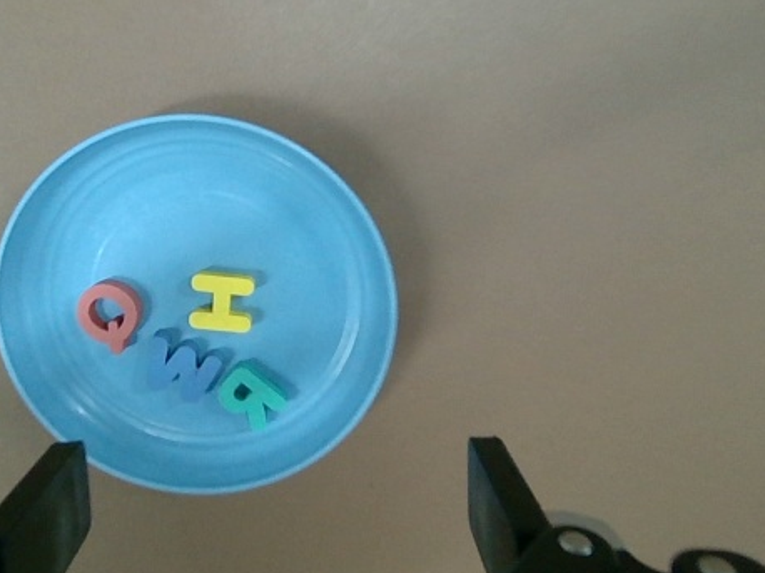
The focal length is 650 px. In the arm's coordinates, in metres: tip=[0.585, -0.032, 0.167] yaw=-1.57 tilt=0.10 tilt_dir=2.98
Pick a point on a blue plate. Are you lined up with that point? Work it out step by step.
Blue plate: at (161, 201)
Spot straight below the gripper: (303, 258)
Offset right in the picture ≈ -0.071 m
Offset up in the picture ≈ 0.030 m
Picture right, in the arm's axes = (cos(yaw), sin(yaw)) = (cos(-1.57), sin(-1.57)) = (0.001, -1.000)
Picture up, in the arm's axes = (-sin(yaw), cos(yaw)) = (1.000, 0.001)
Move = offset right · picture right + offset up · picture up = -0.071 · (0.001, -1.000) + 0.030 · (1.000, 0.001) = (0.030, 0.071) m
New position = tip + move = (0.585, -0.032) + (0.030, 0.071) = (0.615, 0.039) m
Distance to move = √(0.030² + 0.071²) = 0.077 m
Lined up (within 0.02 m)? 0.077 ≥ 0.02, so no
